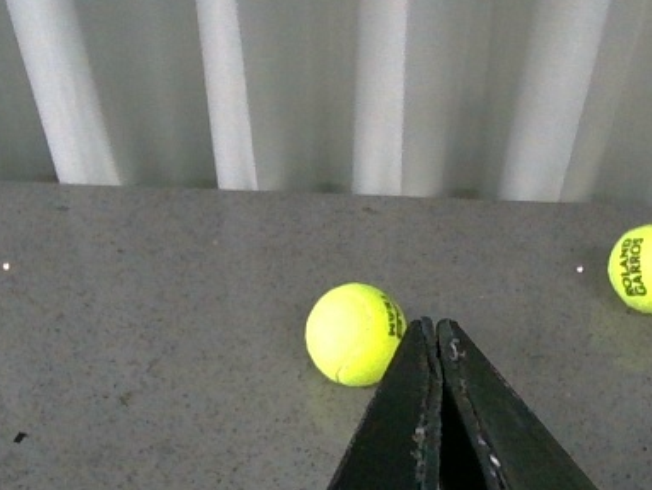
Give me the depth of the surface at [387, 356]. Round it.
44 cm
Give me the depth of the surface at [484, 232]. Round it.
61 cm
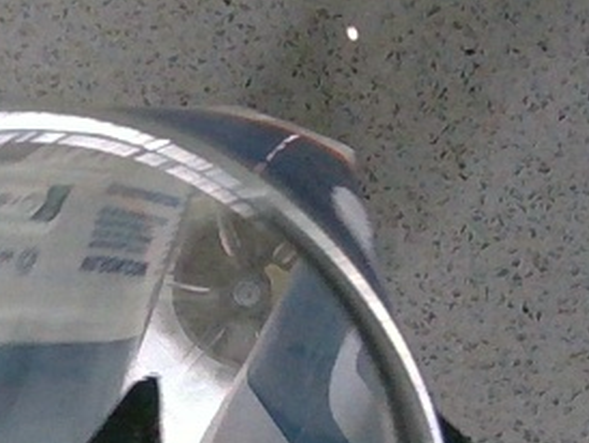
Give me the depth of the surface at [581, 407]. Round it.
28 cm
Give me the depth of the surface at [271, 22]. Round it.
29 cm
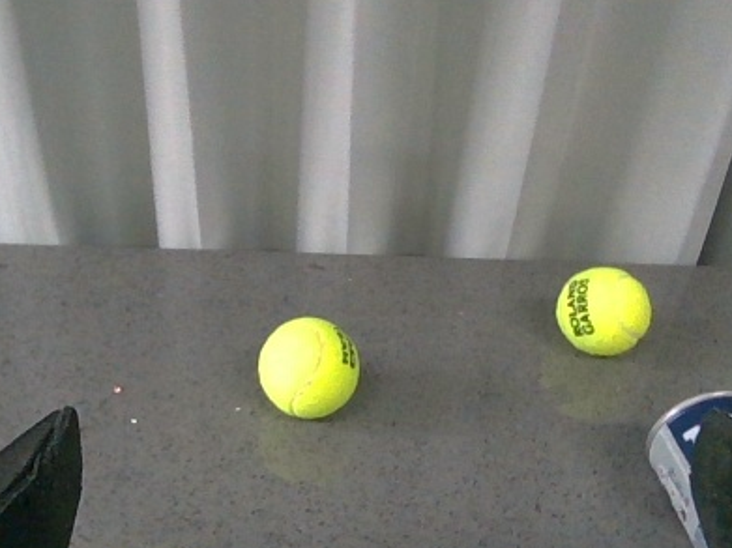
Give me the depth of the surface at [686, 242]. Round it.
74 cm
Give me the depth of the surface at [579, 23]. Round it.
62 cm
